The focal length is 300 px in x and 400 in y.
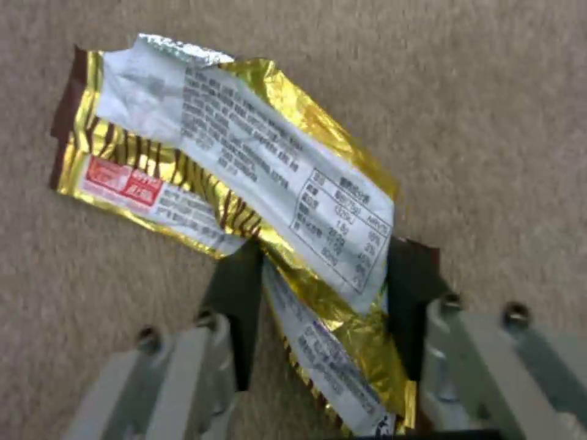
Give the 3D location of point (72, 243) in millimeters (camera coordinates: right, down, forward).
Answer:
(-98, 9, 133)

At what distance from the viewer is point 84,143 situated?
0.460 feet

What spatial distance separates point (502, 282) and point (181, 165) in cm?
15.0

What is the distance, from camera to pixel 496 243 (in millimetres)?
140

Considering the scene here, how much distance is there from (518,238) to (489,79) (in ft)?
0.199

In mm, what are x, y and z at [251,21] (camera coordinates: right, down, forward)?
(-21, -72, 148)

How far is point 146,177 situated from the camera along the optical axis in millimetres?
141

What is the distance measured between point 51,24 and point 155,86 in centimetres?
6.0

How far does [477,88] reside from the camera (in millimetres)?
149

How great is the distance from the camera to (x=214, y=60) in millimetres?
131

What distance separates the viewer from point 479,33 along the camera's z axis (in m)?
0.152

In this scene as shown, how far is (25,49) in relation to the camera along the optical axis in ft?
0.466

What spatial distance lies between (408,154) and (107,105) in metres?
0.144

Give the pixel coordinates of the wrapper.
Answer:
(245, 153)

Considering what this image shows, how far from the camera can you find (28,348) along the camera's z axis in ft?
0.417
